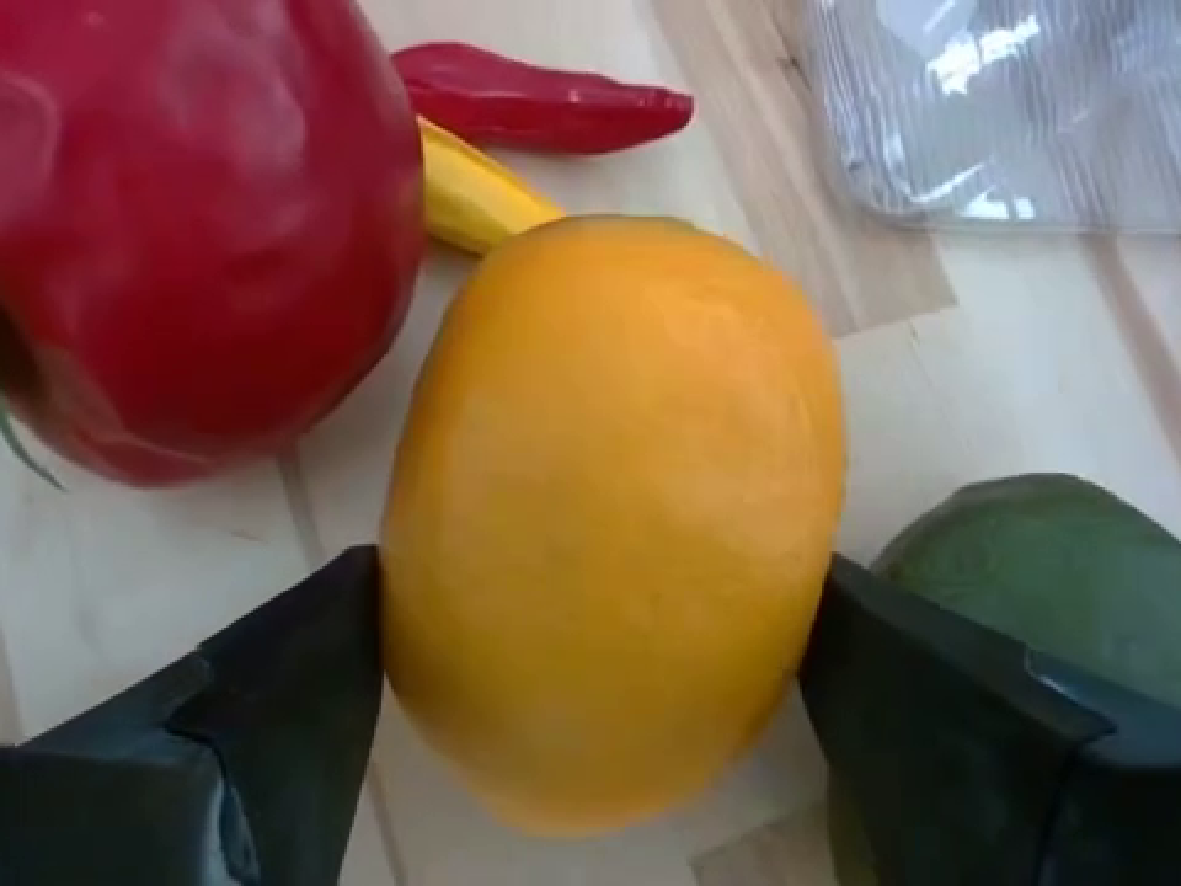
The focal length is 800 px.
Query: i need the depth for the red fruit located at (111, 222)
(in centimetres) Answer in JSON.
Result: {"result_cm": 7.4}
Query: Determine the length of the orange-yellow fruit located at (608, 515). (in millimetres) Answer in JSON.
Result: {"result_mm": 72}
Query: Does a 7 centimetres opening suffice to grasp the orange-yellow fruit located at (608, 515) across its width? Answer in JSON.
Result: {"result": true}
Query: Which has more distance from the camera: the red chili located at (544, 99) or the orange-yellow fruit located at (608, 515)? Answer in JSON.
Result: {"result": "red chili"}
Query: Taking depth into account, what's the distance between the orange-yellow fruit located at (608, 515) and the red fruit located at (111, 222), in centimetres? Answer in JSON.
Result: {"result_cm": 5.5}
